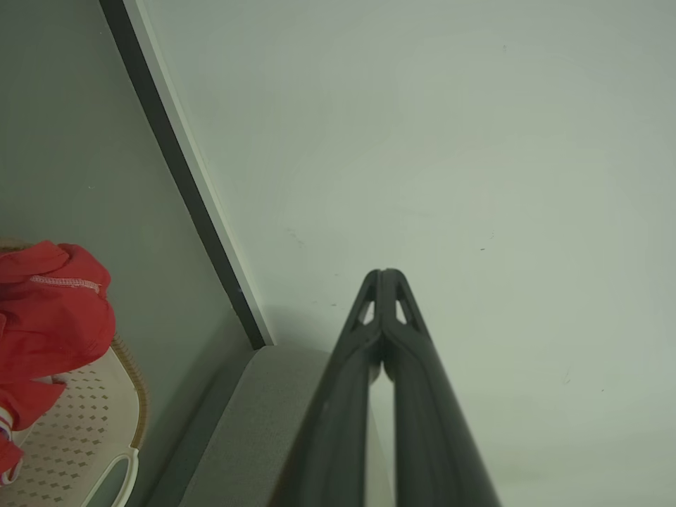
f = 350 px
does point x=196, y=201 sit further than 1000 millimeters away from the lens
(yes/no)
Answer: no
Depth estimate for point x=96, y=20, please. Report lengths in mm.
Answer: It's 576 millimeters away.
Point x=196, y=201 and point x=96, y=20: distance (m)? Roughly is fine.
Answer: Close to 0.32 meters.
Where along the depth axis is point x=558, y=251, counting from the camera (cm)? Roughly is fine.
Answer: That's 65 centimeters.
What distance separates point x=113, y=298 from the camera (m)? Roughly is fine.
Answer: The depth is 0.59 meters.
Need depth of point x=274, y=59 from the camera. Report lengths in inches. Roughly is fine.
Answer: It's 22 inches away.
